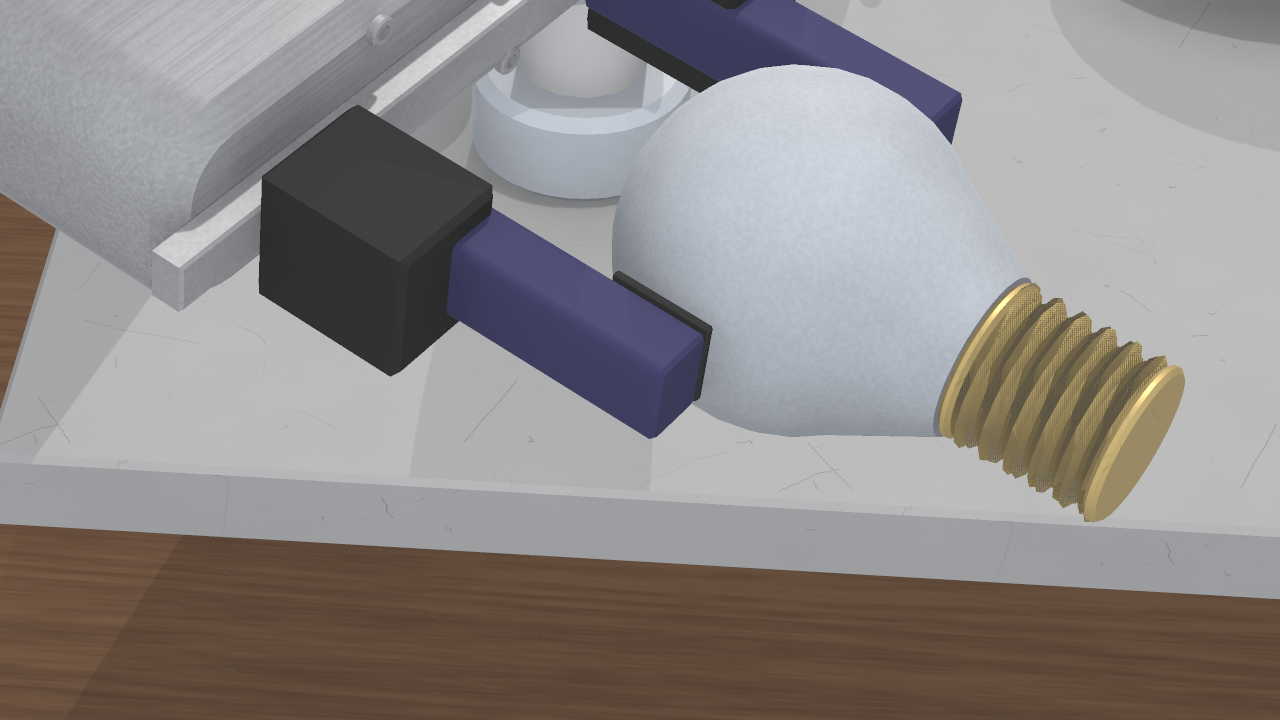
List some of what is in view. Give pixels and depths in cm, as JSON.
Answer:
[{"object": "bulb", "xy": [876, 288], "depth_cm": 44.4}]

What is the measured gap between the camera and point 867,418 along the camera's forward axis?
0.455 meters

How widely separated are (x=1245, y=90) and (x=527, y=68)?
0.268m

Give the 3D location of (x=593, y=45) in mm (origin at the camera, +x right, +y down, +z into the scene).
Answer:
(-16, -105, 1077)

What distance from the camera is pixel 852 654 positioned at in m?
2.075

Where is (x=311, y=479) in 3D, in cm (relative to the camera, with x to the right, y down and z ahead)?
(-10.1, 3.7, 99.3)

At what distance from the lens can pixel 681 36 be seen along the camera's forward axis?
19.76 inches

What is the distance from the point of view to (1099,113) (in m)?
1.155

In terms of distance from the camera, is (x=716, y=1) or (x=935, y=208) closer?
(x=935, y=208)

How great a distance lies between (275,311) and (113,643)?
41.31 inches

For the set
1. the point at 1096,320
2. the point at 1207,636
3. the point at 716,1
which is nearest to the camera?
the point at 716,1

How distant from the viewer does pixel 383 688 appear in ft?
6.685

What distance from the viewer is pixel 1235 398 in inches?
40.77

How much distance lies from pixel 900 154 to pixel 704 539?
558 mm

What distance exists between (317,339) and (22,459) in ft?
0.346

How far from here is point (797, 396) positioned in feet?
1.485

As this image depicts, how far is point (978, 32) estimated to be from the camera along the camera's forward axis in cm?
119.2

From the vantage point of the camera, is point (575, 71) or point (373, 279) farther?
point (575, 71)
